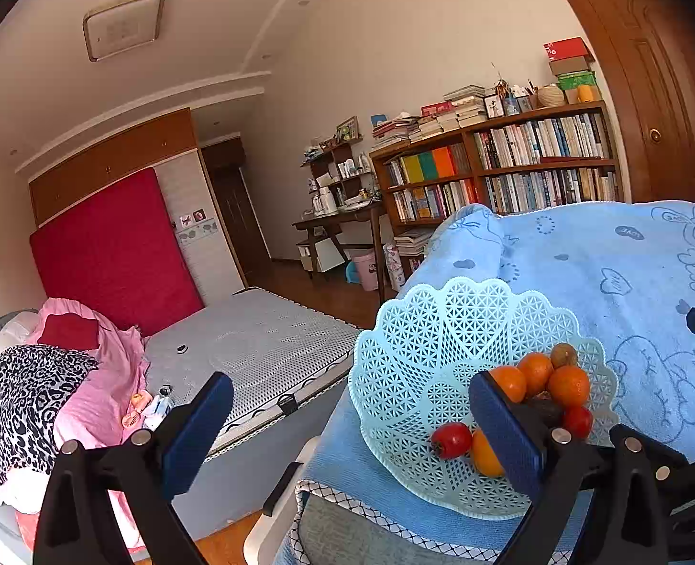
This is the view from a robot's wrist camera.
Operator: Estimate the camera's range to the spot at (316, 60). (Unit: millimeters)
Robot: Somewhere near 2316 mm.
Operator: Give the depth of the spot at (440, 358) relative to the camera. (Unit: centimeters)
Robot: Depth: 25.4 cm.
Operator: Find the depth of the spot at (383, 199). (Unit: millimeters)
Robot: Roughly 2162 mm.
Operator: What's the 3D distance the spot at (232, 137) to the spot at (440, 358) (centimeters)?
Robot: roughly 562.8 cm
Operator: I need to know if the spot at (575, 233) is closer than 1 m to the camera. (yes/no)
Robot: Yes.
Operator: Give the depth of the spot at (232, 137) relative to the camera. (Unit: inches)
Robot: Maybe 182.9 in.
